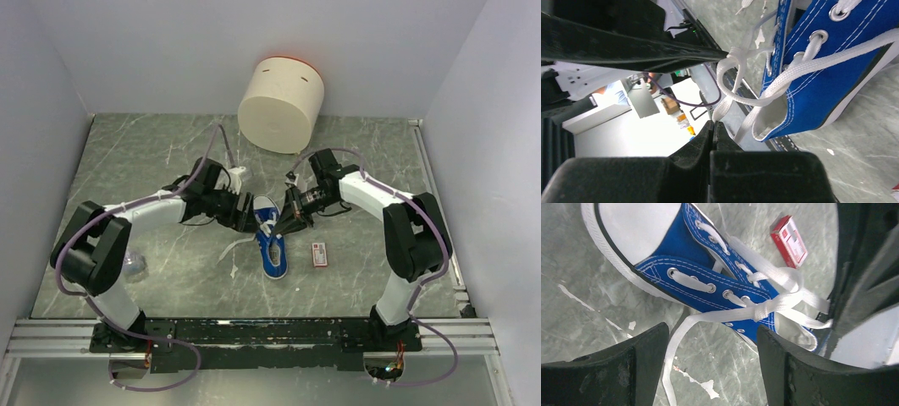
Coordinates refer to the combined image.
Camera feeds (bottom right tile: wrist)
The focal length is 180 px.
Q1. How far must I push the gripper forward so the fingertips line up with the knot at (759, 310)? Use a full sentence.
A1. Moving straight along its axis, the tool tip reaches the level of the knot at (759, 310) after 1.0 cm.

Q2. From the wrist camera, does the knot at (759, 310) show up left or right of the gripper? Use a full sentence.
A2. The knot at (759, 310) is positioned to the gripper's right.

